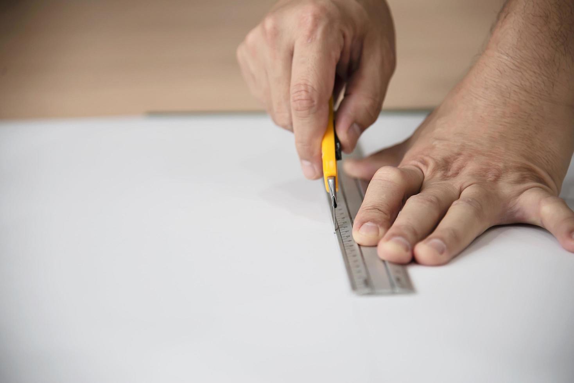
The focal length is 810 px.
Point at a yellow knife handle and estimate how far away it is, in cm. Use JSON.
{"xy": [330, 149], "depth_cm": 46.8}
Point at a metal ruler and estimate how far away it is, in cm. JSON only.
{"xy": [364, 256], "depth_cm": 41.0}
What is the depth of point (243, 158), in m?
0.541
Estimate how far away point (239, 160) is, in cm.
53.6
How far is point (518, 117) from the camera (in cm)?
47.2
